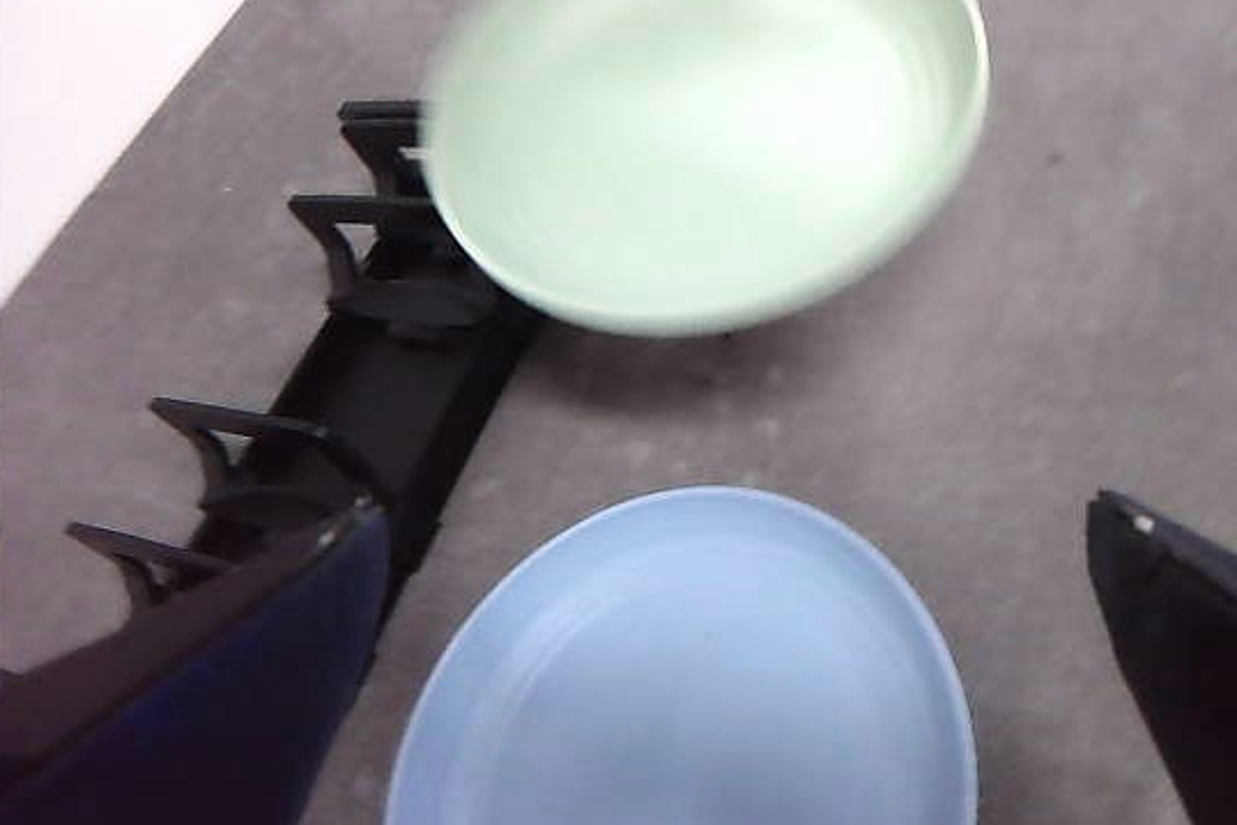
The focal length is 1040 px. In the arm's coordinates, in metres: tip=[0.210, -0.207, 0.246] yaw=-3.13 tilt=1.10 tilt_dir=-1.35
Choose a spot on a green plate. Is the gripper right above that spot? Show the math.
Green plate: pixel (693, 122)
Spot straight below the gripper: below the picture
Error right in the picture: about -0.066 m
Error up in the picture: about 0.248 m
Picture right, in the arm's axes = (cos(yaw), sin(yaw)) = (cos(-3.13), sin(-3.13)) = (-1.000, -0.012)
Picture up, in the arm's axes = (-sin(yaw), cos(yaw)) = (0.012, -1.000)
Move = error right * picture right + error up * picture up = -0.066 * (-1.000, -0.012) + 0.248 * (0.012, -1.000) = (0.069, -0.247) m
New position = tip + move = (0.210, -0.207) + (0.069, -0.247) = (0.279, -0.454) m
Length of the move = sqrt(0.069^2 + (-0.247)^2) = 0.256 m
Lined up (within 0.02 m)? 0.256 >= 0.02, so no
